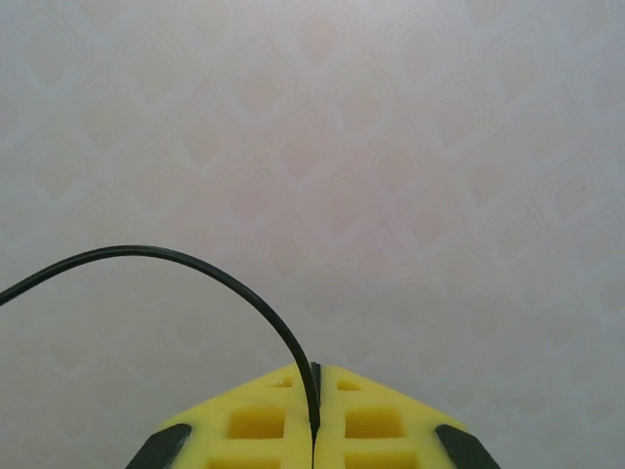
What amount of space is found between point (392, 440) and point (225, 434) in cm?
2.8

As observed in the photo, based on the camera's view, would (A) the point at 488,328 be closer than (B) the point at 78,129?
No

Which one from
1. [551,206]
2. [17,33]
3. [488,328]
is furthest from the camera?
[488,328]

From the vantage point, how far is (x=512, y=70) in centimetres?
23.8

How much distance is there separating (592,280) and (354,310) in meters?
0.18

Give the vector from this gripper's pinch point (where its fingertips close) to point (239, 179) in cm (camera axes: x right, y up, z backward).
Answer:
(-4.9, 7.4, -16.4)

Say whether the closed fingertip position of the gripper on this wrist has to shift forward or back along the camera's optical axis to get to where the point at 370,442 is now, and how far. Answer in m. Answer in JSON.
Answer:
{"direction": "back", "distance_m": 0.033}

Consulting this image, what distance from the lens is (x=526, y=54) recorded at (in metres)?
0.23

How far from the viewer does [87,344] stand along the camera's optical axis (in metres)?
0.30

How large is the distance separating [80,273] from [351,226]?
198mm

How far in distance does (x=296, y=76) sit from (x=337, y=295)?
0.504ft

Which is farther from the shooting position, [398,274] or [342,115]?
[398,274]

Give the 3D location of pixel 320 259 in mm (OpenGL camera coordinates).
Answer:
(6, -16, -278)

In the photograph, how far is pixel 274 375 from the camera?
0.08 meters

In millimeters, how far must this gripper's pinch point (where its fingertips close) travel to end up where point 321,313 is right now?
200

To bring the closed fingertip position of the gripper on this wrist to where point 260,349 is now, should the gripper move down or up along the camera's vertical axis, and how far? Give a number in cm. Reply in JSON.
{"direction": "down", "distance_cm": 5.2}

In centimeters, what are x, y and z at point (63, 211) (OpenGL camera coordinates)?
(-17.1, 1.8, -26.3)

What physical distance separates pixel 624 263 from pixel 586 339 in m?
0.07

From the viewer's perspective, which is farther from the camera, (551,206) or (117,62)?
(551,206)

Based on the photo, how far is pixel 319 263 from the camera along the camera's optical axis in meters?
0.28

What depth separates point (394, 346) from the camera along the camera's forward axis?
30.3 centimetres

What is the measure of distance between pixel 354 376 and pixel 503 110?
0.23 m

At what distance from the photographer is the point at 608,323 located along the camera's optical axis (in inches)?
11.92

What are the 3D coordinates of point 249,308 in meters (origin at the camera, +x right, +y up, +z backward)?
(-0.047, -0.053, -0.289)

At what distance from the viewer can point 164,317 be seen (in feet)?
0.95

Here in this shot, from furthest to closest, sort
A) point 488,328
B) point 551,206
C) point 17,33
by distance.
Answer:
point 488,328
point 551,206
point 17,33

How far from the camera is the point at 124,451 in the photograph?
13.09 inches
